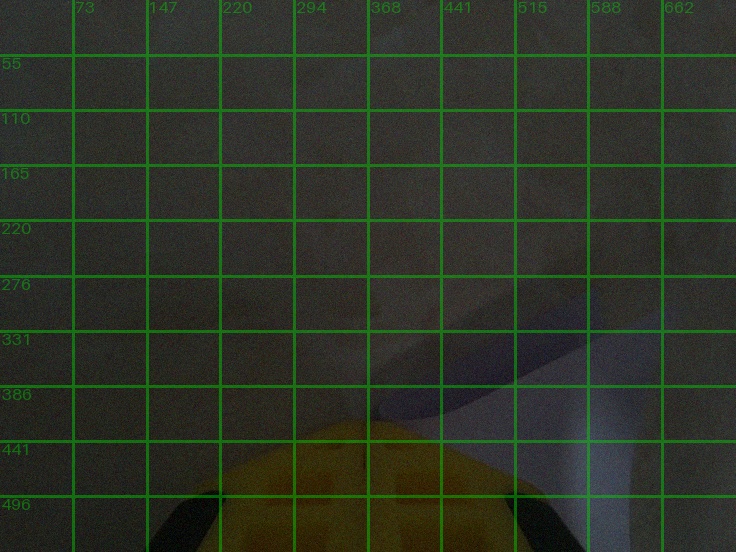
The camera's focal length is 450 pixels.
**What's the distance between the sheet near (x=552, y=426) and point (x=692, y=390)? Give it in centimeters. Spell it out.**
Eleven centimetres

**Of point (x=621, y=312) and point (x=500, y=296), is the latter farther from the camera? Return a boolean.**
False

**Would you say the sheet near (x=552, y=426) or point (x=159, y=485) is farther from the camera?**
The sheet near (x=552, y=426)

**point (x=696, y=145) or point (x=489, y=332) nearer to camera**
Point (x=489, y=332)

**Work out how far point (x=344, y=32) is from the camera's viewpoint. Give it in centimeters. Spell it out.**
Nine centimetres

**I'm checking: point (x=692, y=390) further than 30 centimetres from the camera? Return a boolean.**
False

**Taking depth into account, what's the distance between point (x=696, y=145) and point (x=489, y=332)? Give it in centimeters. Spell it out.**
Fifteen centimetres

